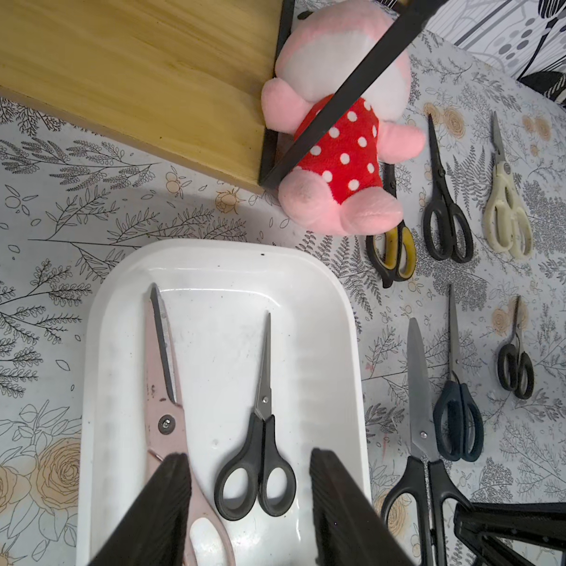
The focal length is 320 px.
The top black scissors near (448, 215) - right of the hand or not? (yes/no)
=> yes
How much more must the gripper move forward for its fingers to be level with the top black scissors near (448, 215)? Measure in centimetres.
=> 30.1 centimetres
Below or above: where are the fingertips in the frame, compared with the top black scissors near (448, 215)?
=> below
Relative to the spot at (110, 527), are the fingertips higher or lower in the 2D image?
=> higher
